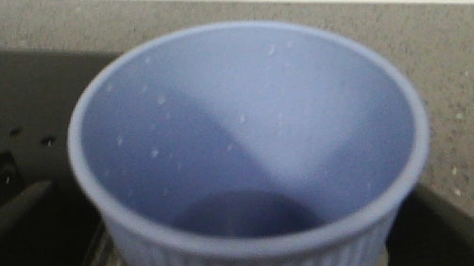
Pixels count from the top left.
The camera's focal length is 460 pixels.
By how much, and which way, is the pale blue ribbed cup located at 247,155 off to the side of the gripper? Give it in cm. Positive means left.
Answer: -0.6
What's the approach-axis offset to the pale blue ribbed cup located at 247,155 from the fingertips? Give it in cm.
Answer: 2.9
